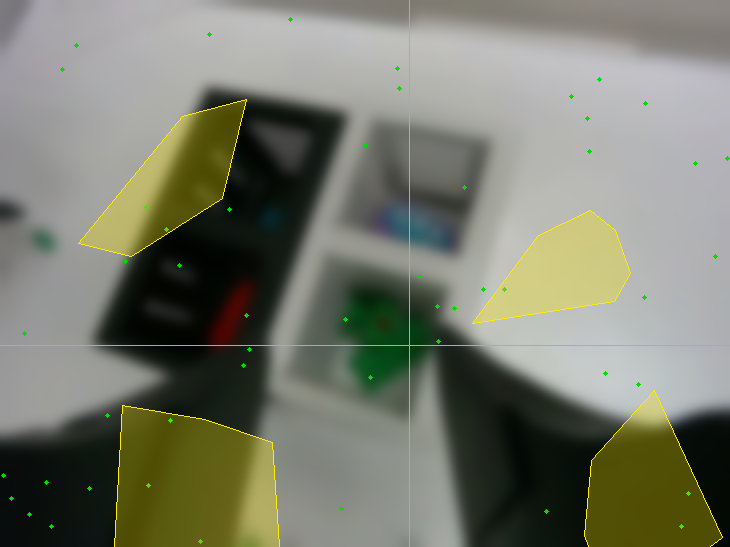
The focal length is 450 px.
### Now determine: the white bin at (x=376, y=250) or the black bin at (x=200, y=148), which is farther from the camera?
The black bin

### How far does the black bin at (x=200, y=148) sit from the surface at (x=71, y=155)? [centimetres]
29.2 cm

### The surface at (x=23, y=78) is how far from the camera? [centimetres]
54.1 cm

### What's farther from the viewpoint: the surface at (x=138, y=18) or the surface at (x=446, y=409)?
The surface at (x=138, y=18)

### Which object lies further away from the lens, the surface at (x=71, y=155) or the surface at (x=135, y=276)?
The surface at (x=71, y=155)

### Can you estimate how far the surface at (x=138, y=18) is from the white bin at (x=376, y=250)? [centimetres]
48.8 cm

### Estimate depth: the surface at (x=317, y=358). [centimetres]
30.5 cm

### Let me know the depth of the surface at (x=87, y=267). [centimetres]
45.1 cm

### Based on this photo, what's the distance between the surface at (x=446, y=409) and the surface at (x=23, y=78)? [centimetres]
66.5 cm

